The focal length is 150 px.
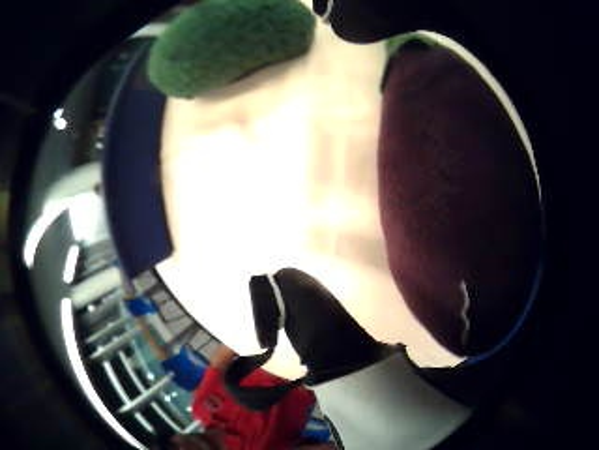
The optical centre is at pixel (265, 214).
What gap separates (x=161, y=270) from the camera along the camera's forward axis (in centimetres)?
30.3

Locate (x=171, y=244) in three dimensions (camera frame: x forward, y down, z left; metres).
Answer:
(0.207, 0.048, 0.155)

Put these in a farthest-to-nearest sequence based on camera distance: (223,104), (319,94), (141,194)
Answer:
(141,194), (223,104), (319,94)

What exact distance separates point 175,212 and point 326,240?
19.6cm

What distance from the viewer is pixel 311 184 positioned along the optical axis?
9.2cm

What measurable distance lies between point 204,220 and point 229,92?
5.20 inches

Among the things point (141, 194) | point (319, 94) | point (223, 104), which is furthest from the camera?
point (141, 194)

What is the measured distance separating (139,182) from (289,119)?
0.199 meters

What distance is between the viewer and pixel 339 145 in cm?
7.8

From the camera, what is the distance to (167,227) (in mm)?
200

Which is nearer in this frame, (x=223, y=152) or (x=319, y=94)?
(x=319, y=94)

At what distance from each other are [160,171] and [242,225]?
0.525 ft

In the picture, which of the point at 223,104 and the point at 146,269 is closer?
the point at 223,104

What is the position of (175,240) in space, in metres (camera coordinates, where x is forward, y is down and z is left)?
(0.207, 0.041, 0.147)

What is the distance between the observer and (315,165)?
8.8cm

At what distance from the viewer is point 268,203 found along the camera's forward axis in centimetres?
11.1

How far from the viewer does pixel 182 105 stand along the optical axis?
0.137 metres

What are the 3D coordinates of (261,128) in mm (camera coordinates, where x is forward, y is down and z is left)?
(99, -66, 4)

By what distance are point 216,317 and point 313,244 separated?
23.6 cm

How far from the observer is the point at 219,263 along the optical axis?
0.160 meters

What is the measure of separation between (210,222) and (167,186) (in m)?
0.102

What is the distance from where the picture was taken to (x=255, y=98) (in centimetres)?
9.5

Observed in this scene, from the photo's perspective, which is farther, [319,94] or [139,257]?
[139,257]
